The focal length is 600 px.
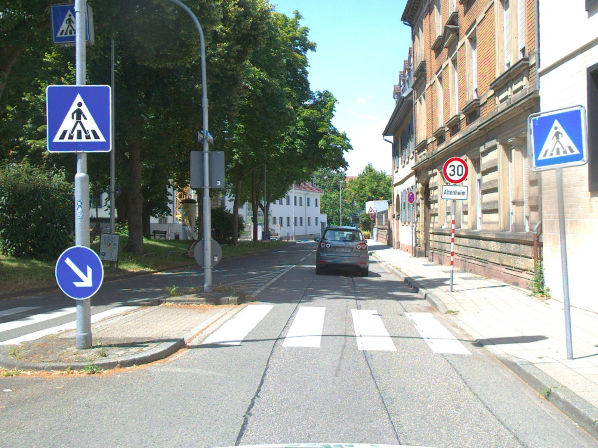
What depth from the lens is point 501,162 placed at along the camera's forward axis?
15.8 m

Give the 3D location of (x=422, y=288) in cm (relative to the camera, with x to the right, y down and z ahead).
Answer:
(310, 155, 1522)

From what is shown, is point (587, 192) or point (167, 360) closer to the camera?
point (167, 360)

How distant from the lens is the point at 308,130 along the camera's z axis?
42509 mm

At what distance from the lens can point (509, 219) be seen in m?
15.8

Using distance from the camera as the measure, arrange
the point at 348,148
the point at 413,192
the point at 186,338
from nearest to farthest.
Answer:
the point at 186,338
the point at 413,192
the point at 348,148

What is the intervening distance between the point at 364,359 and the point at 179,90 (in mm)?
22187

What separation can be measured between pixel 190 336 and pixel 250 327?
1.14 meters

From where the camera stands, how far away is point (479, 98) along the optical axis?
1799 cm

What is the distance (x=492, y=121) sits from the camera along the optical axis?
15825 mm

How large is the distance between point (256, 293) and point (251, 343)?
19.3ft

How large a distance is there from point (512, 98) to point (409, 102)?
655 inches

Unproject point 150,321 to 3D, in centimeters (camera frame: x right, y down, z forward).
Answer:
(-244, 153, 996)

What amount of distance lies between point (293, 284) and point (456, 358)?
30.4 ft

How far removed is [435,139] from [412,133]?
7.49m

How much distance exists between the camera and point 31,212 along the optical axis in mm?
20662

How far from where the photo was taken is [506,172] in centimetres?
1549

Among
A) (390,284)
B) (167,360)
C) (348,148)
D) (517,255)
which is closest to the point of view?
(167,360)

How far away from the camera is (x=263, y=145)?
45.2 metres

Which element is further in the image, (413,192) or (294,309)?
(413,192)

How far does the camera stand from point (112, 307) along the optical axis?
12.1m

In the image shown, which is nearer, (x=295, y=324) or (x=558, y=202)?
(x=295, y=324)

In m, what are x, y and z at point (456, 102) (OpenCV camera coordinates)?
(5.75, -4.23, 21.93)
